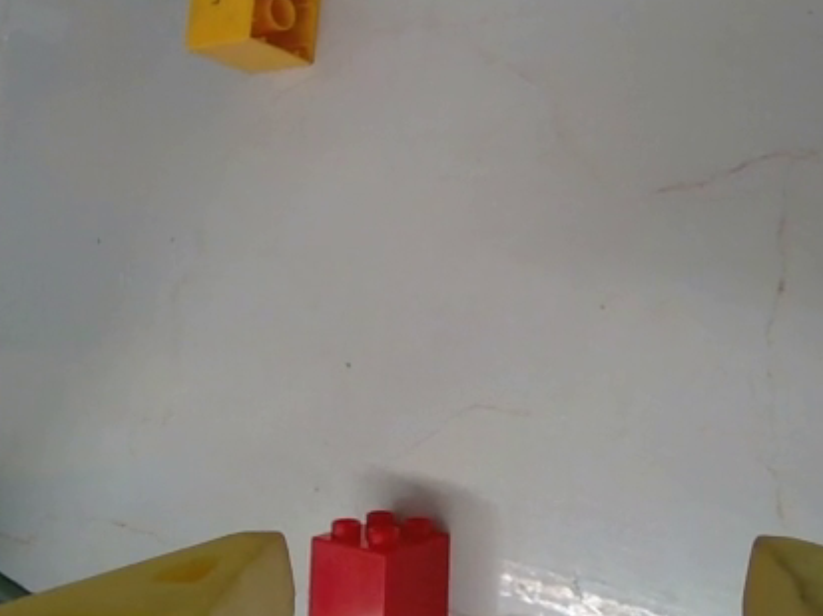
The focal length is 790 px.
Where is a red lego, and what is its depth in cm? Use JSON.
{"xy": [381, 597], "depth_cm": 22.9}
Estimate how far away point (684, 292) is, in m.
0.218
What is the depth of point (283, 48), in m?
0.298
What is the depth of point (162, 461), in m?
0.341
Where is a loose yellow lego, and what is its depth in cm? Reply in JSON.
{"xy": [254, 10], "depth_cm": 28.9}
